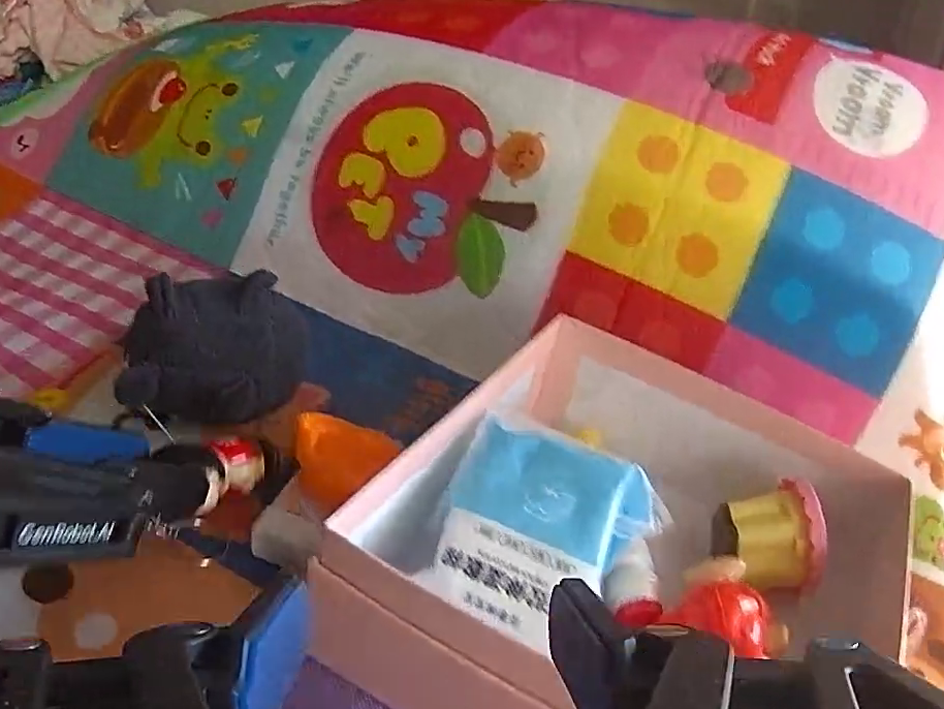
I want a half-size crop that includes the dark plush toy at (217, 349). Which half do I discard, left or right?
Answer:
right
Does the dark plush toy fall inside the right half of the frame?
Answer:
no
